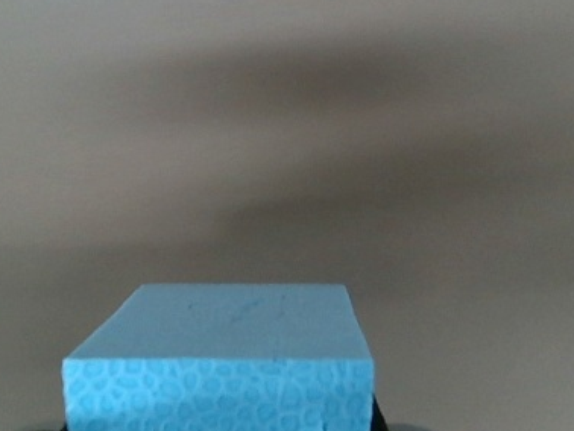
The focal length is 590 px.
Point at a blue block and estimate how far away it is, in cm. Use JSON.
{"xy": [219, 398], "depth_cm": 11.2}
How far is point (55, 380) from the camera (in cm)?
28.2
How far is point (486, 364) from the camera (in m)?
0.296
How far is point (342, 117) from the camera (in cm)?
25.0
